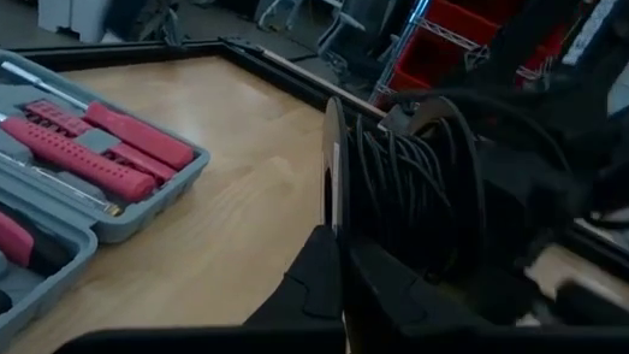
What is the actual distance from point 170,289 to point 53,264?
0.062 m

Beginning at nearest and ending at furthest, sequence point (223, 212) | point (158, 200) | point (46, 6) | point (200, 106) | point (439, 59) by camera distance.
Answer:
point (158, 200) → point (223, 212) → point (200, 106) → point (439, 59) → point (46, 6)

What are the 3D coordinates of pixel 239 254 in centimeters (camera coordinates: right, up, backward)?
(-5.2, -5.4, -27.2)

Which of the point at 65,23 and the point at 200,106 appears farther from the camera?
the point at 65,23

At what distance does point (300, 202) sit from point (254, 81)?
301 millimetres

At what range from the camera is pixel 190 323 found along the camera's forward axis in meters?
0.212

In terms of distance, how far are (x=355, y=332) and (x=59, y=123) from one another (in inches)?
11.21

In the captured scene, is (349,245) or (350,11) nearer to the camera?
(349,245)

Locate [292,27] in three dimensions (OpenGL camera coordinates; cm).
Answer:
(-25.6, 174.1, -452.7)

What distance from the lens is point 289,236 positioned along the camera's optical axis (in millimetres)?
312

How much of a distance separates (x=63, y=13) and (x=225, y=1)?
1.859m

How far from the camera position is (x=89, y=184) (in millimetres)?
243

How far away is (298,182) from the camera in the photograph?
39.3 cm

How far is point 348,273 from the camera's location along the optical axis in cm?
8.5

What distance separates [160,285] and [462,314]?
20.2 cm

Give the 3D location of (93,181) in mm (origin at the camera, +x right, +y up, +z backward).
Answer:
(-142, -3, -246)

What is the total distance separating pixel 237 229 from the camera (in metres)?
0.293

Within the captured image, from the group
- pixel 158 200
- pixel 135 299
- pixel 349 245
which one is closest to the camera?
pixel 349 245

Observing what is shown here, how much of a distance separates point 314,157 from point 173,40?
259 mm

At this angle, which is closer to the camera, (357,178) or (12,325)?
(357,178)

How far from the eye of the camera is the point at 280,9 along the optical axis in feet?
15.084

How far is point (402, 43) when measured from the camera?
74.24 inches

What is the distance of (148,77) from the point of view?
453mm
